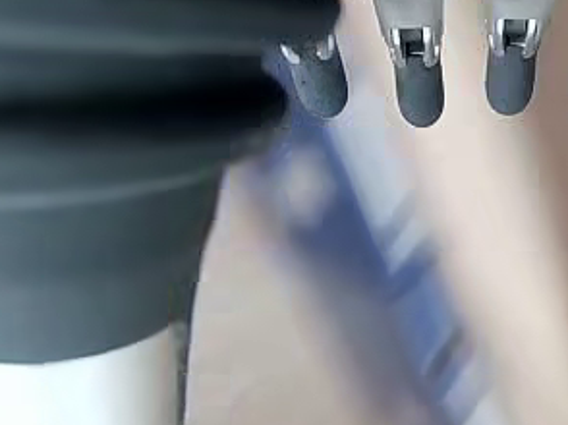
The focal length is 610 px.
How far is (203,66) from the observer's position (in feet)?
0.210

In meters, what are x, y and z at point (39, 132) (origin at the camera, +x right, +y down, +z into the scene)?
(-0.022, -0.007, 0.060)

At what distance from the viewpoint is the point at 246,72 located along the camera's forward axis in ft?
0.223

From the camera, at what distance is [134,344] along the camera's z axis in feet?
0.311

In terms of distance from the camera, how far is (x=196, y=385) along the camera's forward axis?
494 mm

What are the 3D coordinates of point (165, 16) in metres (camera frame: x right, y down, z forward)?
(-0.010, -0.018, 0.058)

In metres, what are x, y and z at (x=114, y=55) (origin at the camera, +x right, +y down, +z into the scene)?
(-0.015, -0.014, 0.060)

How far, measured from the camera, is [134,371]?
0.322 feet

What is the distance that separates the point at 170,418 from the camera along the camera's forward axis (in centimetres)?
11.0

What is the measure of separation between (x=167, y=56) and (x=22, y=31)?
0.039ft

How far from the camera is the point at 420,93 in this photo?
16.4cm

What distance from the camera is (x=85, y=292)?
80 millimetres

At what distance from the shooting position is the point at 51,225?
0.068 meters
